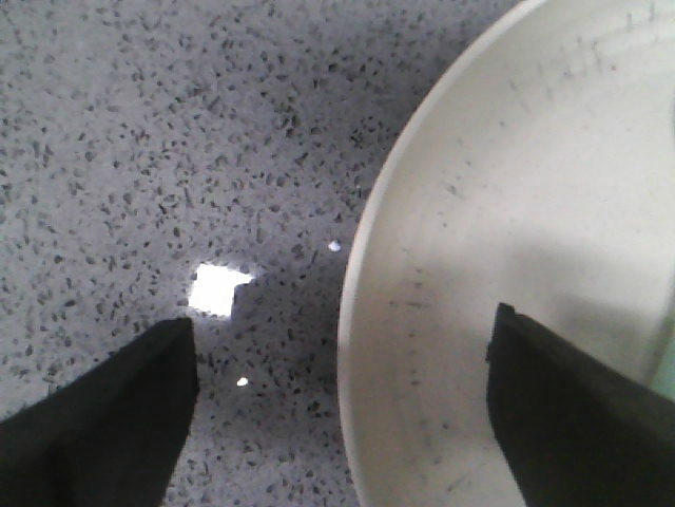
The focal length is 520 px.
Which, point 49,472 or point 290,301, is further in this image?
point 290,301

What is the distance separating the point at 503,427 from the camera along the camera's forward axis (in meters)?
0.104

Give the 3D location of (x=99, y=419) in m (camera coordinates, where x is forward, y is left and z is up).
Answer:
(0.073, 0.033, -0.027)

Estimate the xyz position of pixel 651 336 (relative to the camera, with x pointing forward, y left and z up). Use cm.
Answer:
(13.8, -8.3, -2.8)

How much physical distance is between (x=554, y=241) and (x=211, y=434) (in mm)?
110

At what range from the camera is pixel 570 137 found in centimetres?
14.0

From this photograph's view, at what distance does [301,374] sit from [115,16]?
0.117 metres

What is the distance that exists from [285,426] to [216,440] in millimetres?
20

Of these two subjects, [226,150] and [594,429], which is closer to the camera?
[594,429]

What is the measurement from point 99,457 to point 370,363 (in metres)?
0.067

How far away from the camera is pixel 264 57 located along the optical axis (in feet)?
0.485

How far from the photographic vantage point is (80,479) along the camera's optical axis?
0.225 feet

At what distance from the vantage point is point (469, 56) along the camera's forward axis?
0.122m

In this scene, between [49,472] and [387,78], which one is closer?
[49,472]

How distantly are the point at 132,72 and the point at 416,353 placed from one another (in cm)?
11.3

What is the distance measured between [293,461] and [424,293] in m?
0.060

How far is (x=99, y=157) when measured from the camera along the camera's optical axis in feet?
0.499

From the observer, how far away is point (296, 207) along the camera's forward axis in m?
0.147

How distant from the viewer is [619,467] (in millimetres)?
71

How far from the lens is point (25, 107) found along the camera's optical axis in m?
0.154

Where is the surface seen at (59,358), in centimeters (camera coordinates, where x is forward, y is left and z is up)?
(15.3, 8.2, -3.8)
